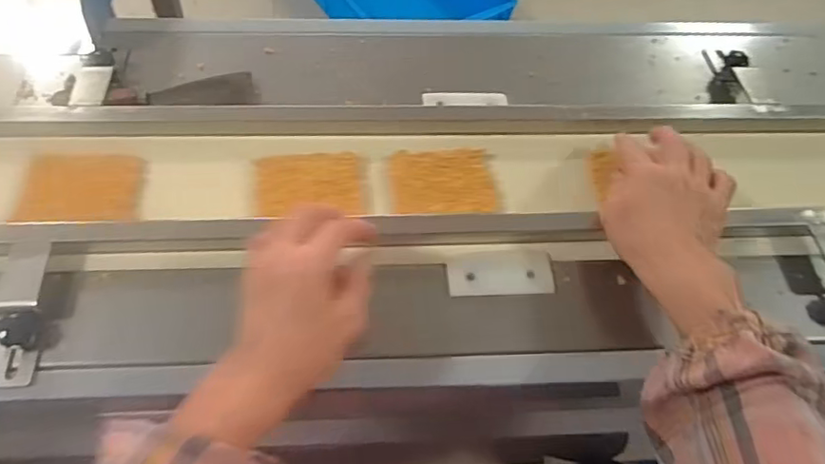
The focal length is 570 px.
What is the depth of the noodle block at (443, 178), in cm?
50.8
